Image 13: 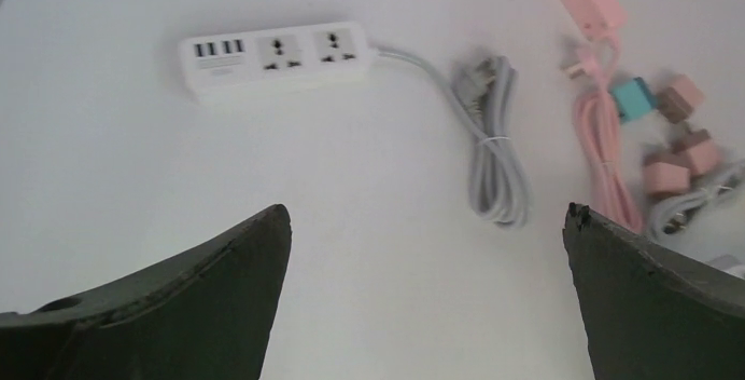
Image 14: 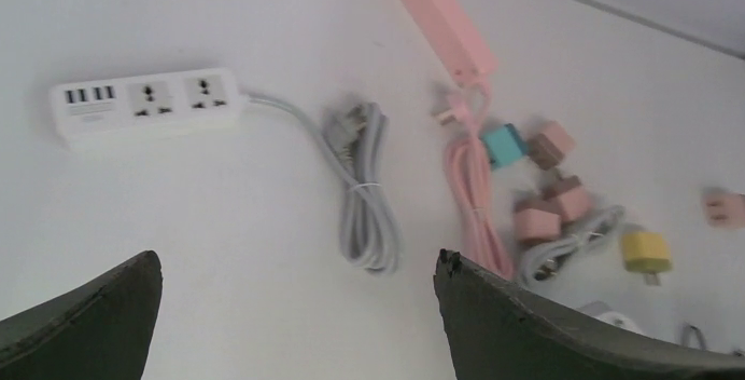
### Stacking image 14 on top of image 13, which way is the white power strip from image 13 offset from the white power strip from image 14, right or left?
Right.

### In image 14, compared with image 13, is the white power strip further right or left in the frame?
Left.

